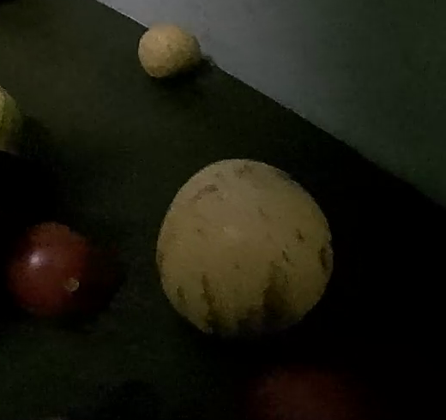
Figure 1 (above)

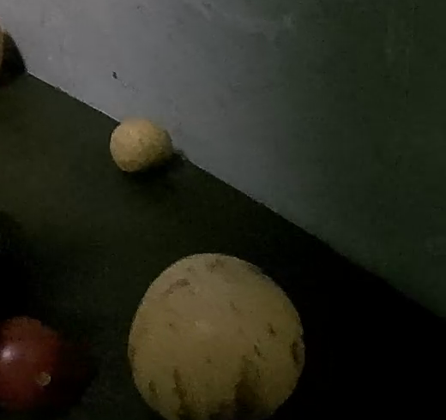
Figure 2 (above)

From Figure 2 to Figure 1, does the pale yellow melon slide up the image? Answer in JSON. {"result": "yes"}
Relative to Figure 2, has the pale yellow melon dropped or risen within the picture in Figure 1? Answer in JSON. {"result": "risen"}
